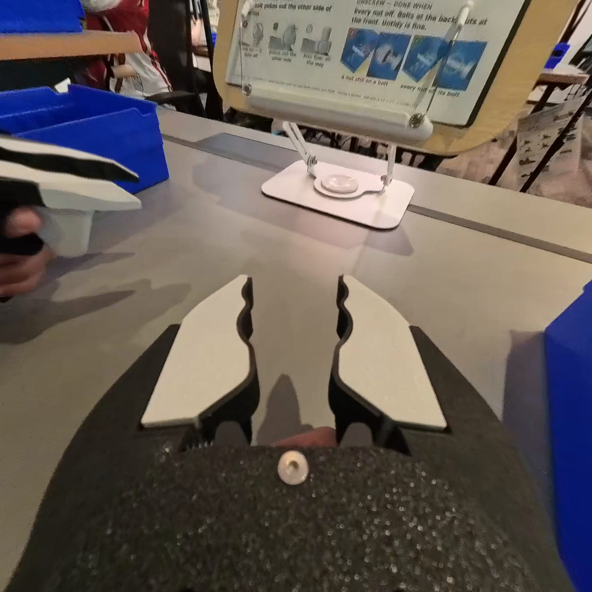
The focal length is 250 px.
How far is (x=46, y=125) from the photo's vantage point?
0.41 metres

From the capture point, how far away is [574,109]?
143.8 centimetres

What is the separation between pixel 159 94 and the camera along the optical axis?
3.606 ft

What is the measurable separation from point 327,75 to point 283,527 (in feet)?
1.16

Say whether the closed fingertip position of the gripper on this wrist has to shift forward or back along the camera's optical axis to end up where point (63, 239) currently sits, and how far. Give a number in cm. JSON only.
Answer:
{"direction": "forward", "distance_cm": 4.0}

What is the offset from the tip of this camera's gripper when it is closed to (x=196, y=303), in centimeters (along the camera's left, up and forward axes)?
(9.9, -1.7, 10.3)

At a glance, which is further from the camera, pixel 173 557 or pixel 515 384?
pixel 515 384

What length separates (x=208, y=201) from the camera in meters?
0.38

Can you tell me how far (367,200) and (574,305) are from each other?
273 mm

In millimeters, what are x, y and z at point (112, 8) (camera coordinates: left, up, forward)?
(628, 981, 847)

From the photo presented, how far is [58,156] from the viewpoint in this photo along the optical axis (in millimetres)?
198

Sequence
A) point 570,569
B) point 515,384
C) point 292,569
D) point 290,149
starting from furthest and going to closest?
point 290,149 > point 515,384 > point 570,569 > point 292,569

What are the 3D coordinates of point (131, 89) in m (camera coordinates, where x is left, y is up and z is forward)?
(0.705, 0.883, 1.063)

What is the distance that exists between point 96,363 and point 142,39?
1.41m

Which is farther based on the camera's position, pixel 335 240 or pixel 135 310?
pixel 335 240

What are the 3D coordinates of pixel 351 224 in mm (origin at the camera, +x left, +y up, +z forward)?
(-79, 101, 352)

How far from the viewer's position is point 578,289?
27.9cm

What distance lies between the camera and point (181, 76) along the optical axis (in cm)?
124.5

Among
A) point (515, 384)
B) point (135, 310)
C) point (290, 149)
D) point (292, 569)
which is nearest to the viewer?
point (292, 569)

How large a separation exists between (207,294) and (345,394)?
0.706ft

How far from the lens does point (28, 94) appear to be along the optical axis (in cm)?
37.8

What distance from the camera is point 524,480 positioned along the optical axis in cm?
5.1

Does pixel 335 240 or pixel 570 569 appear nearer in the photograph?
pixel 570 569

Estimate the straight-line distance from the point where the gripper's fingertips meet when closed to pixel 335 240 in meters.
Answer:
0.20

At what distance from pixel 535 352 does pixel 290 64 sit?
38.2 cm

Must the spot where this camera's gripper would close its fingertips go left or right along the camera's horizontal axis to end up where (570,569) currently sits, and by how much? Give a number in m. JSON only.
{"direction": "right", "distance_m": 0.140}

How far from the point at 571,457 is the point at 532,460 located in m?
0.02
